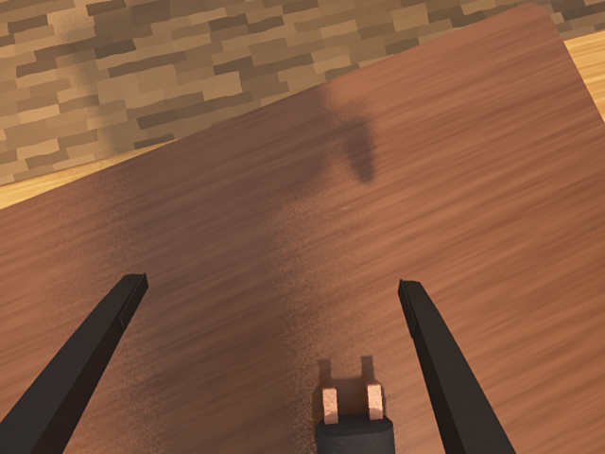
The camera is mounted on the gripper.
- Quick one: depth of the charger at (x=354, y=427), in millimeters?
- 187 mm
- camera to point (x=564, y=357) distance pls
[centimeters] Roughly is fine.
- 22 cm
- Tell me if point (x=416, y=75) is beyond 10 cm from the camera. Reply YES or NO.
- YES
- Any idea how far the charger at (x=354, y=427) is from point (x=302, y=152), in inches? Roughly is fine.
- 6 in
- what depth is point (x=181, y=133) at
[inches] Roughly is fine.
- 33 in
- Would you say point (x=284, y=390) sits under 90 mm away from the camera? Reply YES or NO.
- NO
